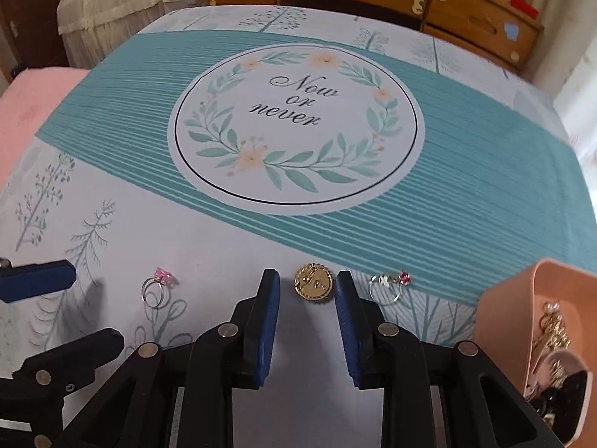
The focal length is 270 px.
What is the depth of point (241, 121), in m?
0.181
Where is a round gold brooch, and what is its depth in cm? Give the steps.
Location: (314, 286)
Opposite edges: (314, 263), (314, 302)
Size in the image = 302 - 263 = 39 px
Actual size ~ 1.9 cm
Distance = focal length * actual size / size in the image = 270 * 1.9 / 39 = 13.2 cm
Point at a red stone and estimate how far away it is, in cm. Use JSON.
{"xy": [404, 278], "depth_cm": 12.7}
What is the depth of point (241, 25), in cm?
27.2
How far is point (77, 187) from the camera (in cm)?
15.5
